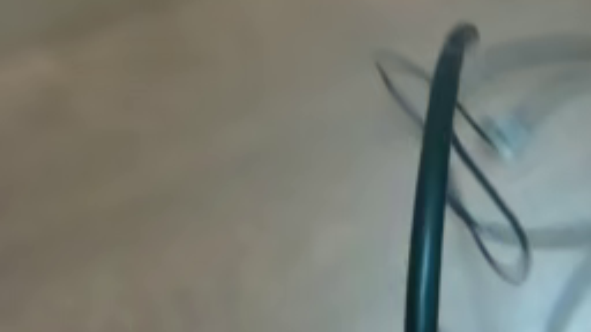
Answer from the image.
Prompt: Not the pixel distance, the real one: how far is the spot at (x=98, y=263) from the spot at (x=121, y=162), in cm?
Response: 8.0

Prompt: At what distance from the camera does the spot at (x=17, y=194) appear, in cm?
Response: 63.5

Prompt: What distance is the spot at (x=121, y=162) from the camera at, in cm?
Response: 62.1

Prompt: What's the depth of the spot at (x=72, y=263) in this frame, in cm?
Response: 60.2

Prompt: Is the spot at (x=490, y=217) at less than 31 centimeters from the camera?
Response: No.

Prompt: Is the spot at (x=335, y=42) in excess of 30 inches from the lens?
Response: No.

